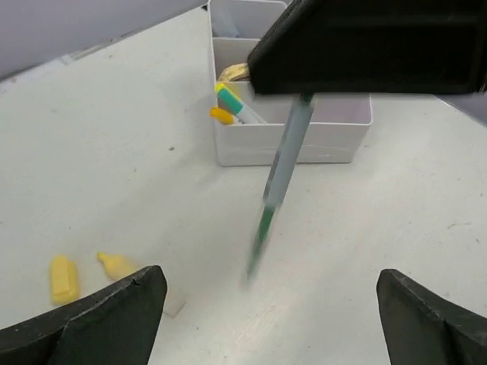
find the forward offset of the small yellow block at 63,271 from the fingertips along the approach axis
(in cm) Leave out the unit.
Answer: 12.3
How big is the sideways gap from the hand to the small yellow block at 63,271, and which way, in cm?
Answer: left: 20.5
